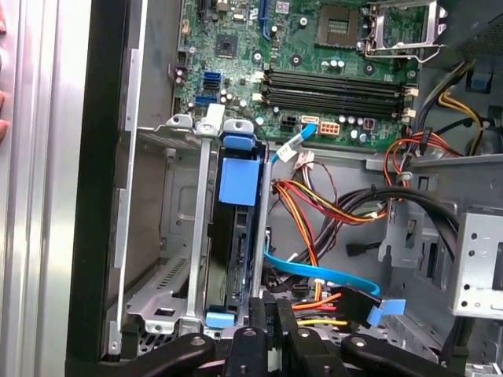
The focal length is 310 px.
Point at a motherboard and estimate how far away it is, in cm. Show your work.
Position in the image: (285, 64)
Opposite edges: (176, 65), (416, 77)
Size in the image = √((416 − 176)² + (77 − 65)²) = 240 px
True size ≈ 24.5 cm
Distance from the camera = focal length × true size / size in the image = 310 × 24.5 / 240 = 31.6 cm
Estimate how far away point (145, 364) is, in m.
0.093
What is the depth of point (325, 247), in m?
0.271
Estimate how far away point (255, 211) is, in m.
0.192
